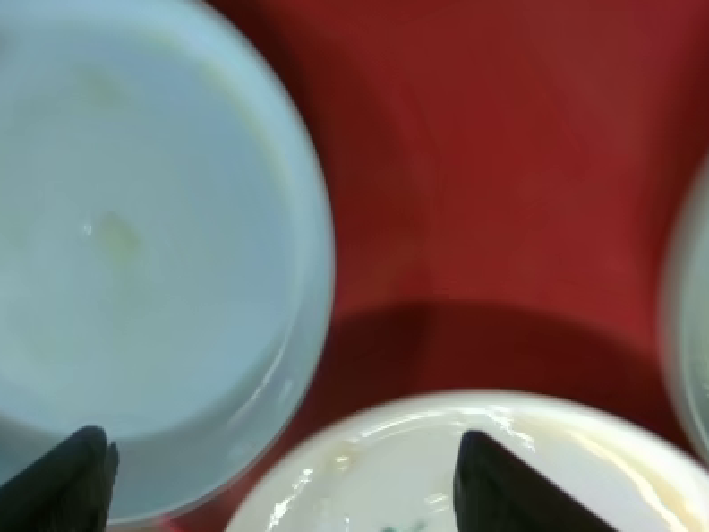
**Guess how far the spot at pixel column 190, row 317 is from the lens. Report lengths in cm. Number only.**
20.0

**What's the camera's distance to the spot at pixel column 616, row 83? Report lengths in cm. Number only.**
17.4

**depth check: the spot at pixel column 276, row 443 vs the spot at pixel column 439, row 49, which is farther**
spot at pixel column 276, row 443

